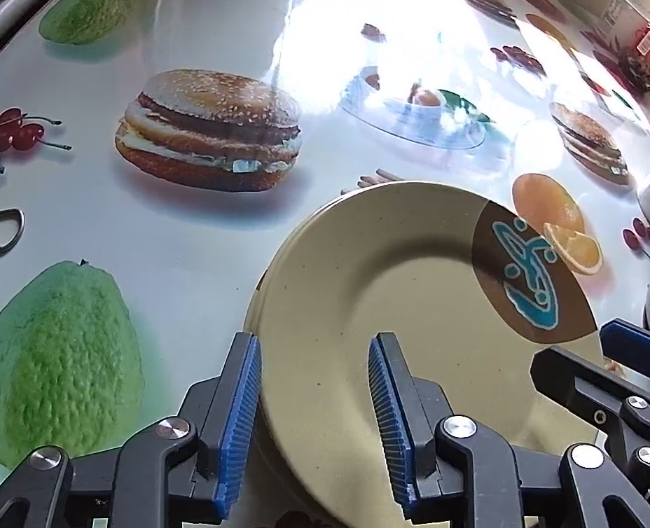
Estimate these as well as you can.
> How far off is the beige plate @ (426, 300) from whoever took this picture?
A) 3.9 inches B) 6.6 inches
B
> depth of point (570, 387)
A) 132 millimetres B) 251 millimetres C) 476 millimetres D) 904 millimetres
A
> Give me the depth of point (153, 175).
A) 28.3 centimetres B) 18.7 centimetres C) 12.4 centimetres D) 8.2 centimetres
B
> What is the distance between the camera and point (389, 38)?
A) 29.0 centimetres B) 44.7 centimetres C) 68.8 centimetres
A
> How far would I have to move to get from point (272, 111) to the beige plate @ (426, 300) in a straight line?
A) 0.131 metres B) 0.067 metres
A
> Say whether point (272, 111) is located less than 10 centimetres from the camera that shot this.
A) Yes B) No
B
